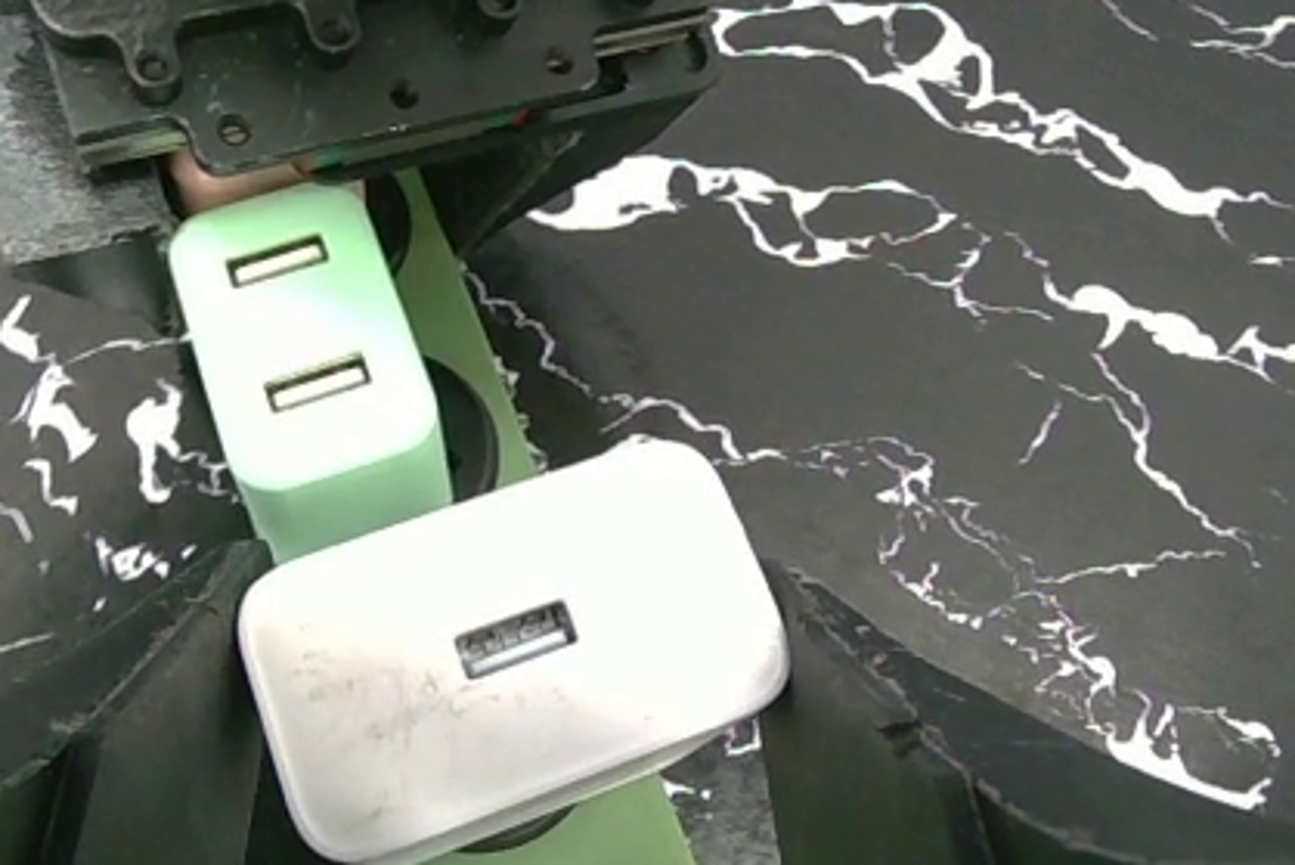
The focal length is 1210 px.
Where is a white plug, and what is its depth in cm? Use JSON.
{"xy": [509, 655], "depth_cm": 12.4}
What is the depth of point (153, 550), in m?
0.217
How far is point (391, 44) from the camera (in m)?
0.141
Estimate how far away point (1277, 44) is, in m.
0.266
